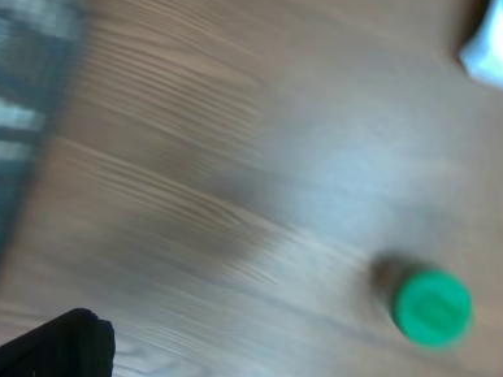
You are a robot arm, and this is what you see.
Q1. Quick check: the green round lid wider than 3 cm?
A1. yes

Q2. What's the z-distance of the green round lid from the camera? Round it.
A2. 36 cm

